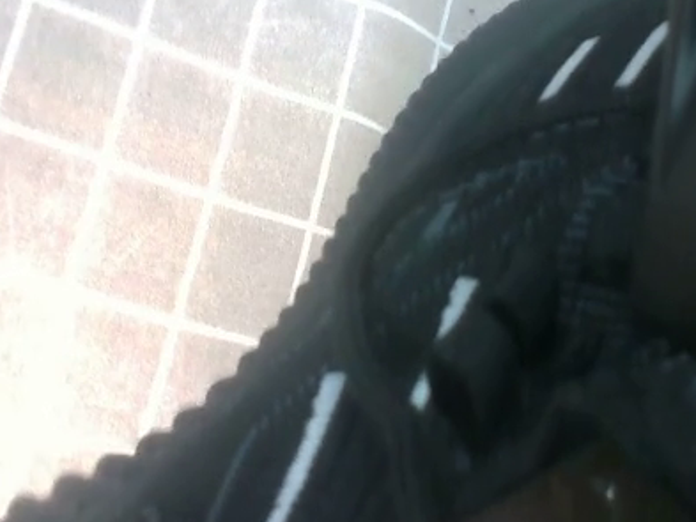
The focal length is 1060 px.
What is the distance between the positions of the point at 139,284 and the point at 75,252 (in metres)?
0.024

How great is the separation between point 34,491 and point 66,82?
0.140m

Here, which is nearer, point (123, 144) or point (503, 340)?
point (503, 340)

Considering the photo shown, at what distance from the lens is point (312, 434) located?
0.348 ft

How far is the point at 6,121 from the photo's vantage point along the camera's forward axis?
1.204 ft

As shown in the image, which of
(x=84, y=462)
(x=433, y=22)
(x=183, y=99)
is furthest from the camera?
(x=433, y=22)

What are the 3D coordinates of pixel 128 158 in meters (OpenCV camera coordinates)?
(-0.078, -0.037, 0.383)

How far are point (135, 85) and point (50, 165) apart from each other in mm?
44

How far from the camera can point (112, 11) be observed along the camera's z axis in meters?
0.390

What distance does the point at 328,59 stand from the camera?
1.399 ft

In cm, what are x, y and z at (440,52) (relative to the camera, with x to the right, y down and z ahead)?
(3.9, -8.8, 45.2)

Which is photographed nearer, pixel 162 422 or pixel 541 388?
pixel 541 388

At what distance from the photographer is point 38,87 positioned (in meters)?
0.374

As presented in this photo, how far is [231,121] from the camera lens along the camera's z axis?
1.323ft

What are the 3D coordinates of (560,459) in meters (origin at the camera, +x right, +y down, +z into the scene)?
(0.022, 0.021, 0.111)

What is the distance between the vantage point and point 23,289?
360 mm

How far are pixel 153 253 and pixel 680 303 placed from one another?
0.961ft

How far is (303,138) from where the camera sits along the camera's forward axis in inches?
16.35

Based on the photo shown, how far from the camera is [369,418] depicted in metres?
0.108

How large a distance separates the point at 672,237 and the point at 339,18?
1.123 ft

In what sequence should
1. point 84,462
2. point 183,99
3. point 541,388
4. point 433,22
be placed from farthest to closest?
1. point 433,22
2. point 183,99
3. point 84,462
4. point 541,388

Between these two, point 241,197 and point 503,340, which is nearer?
point 503,340

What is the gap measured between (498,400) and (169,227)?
0.941 feet
